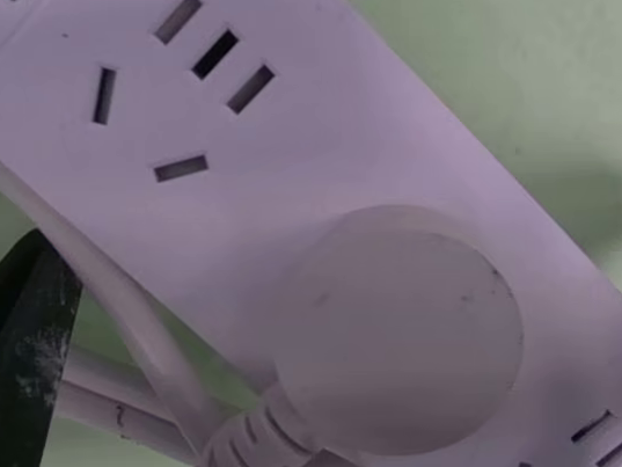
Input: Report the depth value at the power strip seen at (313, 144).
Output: 9.6 cm.
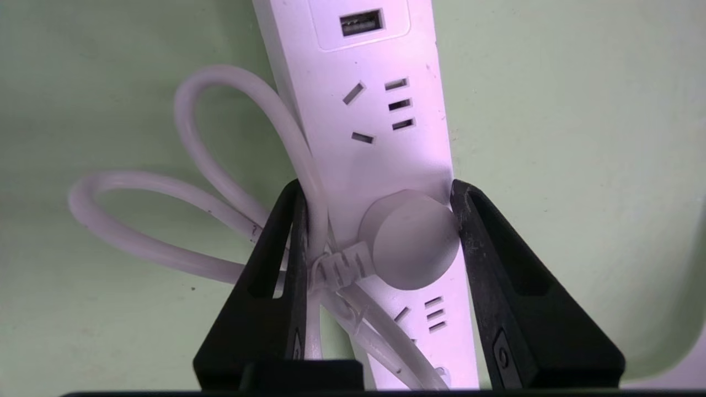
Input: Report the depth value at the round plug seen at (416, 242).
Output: 12.8 cm.
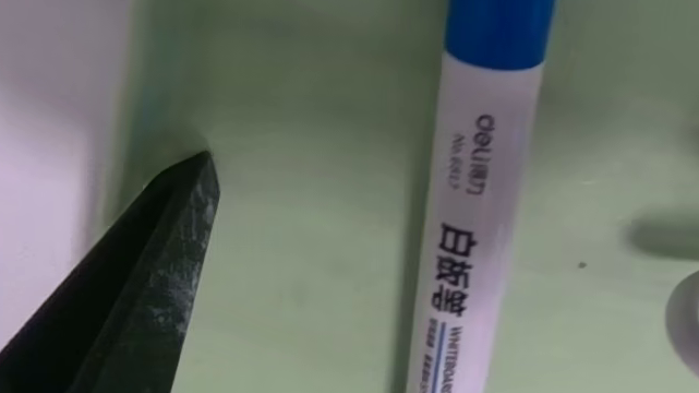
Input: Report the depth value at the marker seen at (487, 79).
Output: 10.2 cm.
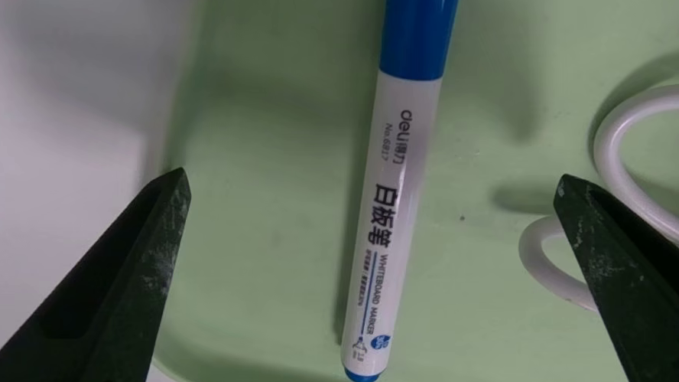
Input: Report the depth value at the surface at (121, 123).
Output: 13.3 cm.
